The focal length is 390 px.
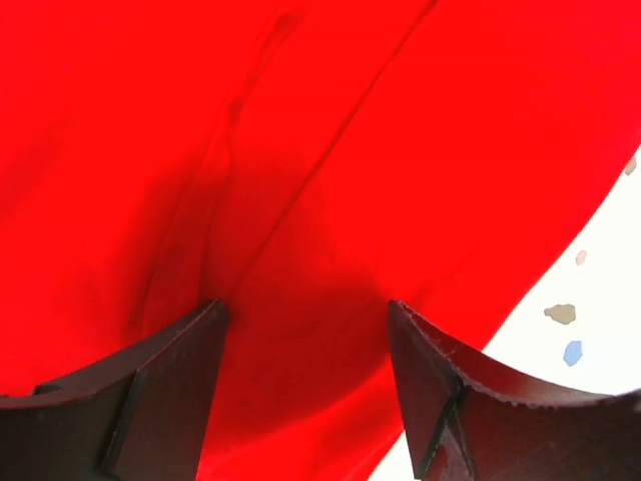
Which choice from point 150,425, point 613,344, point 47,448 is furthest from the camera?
point 613,344

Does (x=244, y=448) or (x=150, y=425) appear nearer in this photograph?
(x=150, y=425)

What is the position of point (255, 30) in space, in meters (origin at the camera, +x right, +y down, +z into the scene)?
(-0.022, -0.066, 0.121)

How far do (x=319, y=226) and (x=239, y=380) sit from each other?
0.07m

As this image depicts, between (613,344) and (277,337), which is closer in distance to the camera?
(277,337)

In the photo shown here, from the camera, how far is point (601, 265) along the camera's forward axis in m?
0.18

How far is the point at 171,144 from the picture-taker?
126mm

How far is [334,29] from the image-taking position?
0.409 ft

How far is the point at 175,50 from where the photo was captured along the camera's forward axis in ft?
0.39

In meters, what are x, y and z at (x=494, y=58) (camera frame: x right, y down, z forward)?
(0.059, -0.065, 0.135)

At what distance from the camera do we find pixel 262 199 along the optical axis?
0.14 meters

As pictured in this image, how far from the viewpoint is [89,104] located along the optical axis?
0.12 m

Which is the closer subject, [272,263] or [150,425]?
[150,425]

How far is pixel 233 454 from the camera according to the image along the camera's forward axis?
6.15 inches

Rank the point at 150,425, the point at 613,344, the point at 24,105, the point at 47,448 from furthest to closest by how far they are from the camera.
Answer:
the point at 613,344
the point at 24,105
the point at 150,425
the point at 47,448

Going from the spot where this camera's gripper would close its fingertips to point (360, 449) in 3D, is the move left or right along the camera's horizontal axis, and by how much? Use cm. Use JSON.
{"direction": "right", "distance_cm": 2.2}

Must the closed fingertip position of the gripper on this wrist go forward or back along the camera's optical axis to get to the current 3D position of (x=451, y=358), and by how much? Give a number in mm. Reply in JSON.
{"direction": "back", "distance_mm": 60}

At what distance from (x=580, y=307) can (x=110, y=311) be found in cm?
20.4

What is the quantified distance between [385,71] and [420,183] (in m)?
0.04

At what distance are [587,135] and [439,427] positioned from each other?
129mm

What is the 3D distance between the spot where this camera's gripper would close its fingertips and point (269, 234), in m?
0.03

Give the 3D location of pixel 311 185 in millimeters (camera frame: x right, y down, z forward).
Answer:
(-5, -20, 137)

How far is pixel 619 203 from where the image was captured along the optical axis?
0.17 metres

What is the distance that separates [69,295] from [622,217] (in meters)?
0.23

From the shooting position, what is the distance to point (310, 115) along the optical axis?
5.21 inches

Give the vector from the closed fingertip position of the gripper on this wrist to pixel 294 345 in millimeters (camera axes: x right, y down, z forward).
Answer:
(-4, 15, 2)

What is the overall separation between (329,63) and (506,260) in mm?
103
